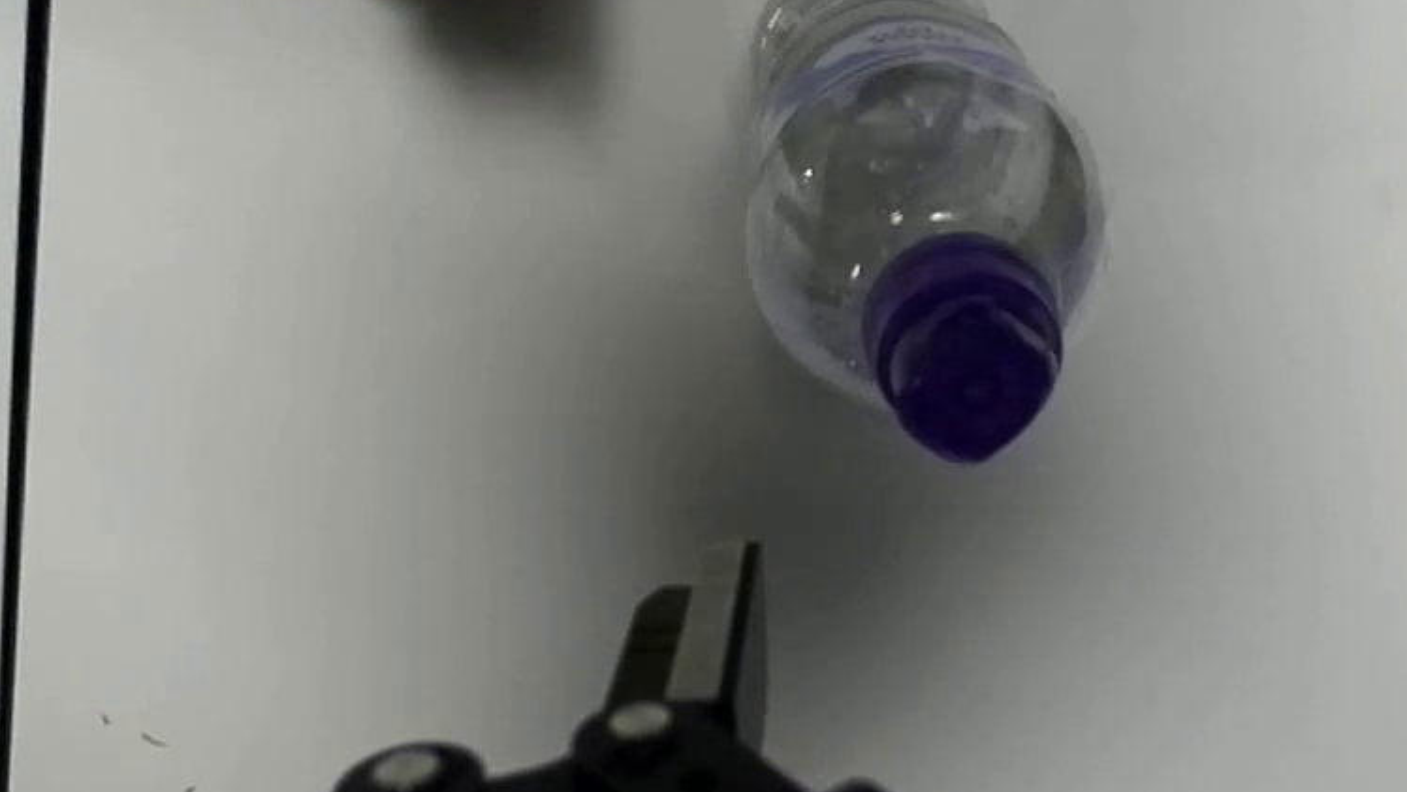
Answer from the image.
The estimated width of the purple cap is 1.4 inches.
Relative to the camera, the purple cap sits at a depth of 7.8 inches.
